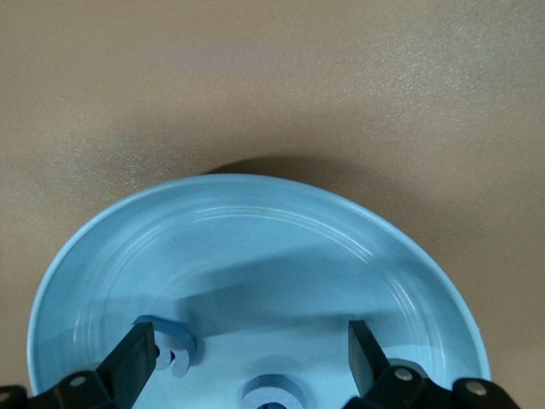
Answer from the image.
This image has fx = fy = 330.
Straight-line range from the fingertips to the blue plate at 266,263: 0.04 metres.
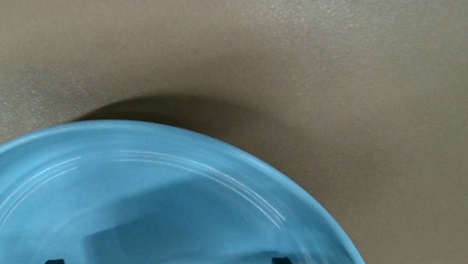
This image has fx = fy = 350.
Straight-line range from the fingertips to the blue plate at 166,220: 0.03 metres.
